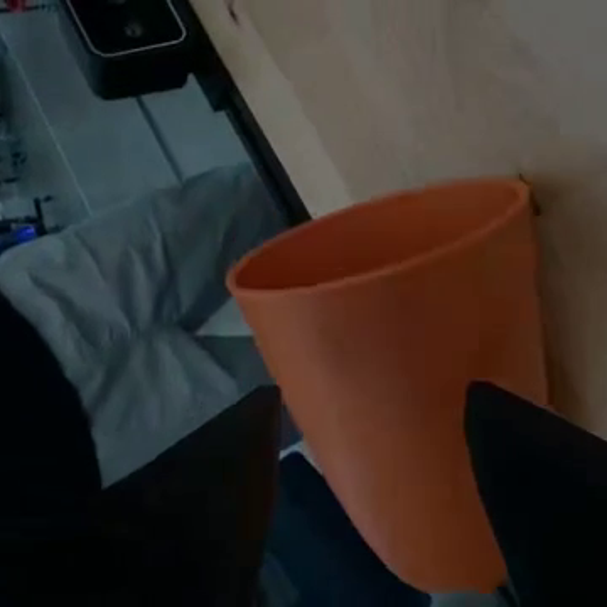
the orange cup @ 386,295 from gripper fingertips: 2.2 cm
